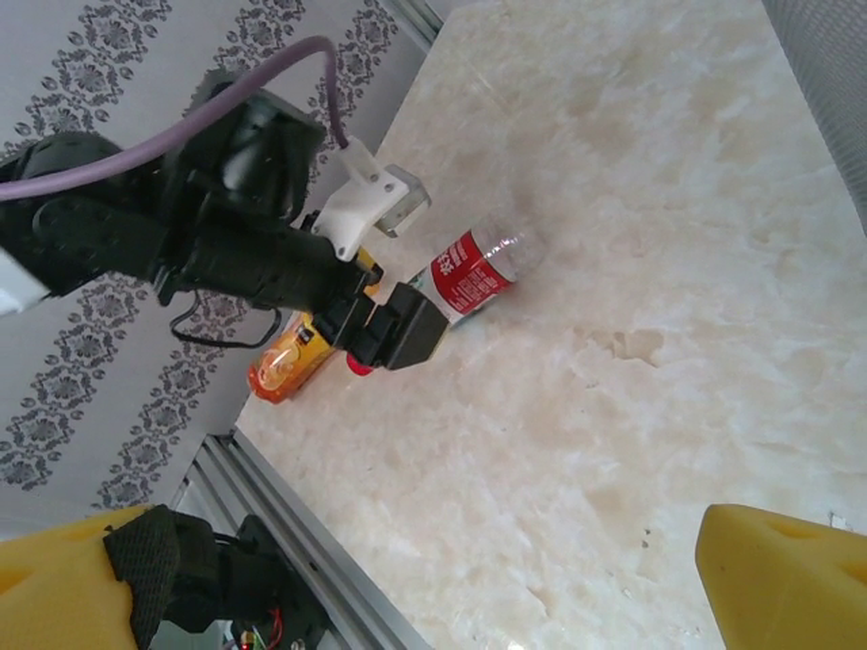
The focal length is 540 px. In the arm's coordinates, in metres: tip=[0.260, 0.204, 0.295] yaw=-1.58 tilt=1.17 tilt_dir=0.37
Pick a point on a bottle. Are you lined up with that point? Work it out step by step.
Bottle: pixel (501, 249)
Where the gripper would land if it went straight down: (799, 622)
Error right in the image ~ -0.124 m
Error up in the image ~ 0.293 m
Image right, in the arm's axes = (cos(yaw), sin(yaw)) = (cos(-1.58), sin(-1.58)) = (-0.009, -1.000)
Image up, in the arm's axes = (-sin(yaw), cos(yaw)) = (1.000, -0.009)
Move = error right * image right + error up * image up = -0.124 * (-0.009, -1.000) + 0.293 * (1.000, -0.009) = (0.294, 0.121) m
Target = tip + move = (0.260, 0.204) + (0.294, 0.121) = (0.554, 0.325) m
Distance to move = sqrt(0.294**2 + 0.121**2) = 0.318 m
Lined up (within 0.02 m)? 0.318 >= 0.02, so no
